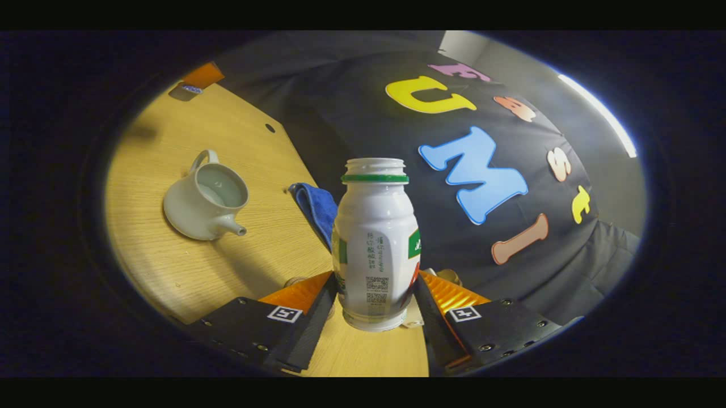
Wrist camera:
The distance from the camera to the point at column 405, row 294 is 11.2 centimetres.
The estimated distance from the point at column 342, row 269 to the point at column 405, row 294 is 5.2 centimetres.
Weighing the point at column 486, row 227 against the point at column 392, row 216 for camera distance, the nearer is the point at column 392, row 216.
